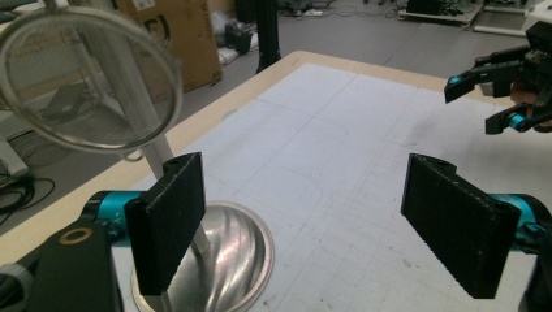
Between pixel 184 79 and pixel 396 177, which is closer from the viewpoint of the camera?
pixel 396 177

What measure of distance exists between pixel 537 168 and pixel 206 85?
6.340 feet

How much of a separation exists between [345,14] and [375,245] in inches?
131.85

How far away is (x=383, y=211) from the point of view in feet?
1.10

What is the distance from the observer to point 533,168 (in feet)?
1.23

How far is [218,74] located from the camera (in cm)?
205.7

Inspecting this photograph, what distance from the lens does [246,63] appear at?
230.2 centimetres

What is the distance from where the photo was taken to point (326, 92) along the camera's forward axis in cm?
55.4

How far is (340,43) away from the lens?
98.35 inches

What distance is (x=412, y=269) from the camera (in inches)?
11.04

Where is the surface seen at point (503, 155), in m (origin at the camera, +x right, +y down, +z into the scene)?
(0.321, -0.001, 0.396)

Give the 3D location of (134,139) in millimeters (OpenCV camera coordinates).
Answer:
(-90, -10, 179)

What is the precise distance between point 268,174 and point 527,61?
0.34m

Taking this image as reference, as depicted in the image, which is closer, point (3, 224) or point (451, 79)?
point (451, 79)

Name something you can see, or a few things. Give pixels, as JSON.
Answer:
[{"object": "mesh ring", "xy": [83, 83]}]

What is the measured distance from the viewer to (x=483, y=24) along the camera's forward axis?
2675 millimetres

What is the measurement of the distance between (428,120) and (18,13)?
5.399 feet

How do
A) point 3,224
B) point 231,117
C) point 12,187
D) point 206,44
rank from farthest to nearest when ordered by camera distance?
point 206,44 → point 12,187 → point 3,224 → point 231,117
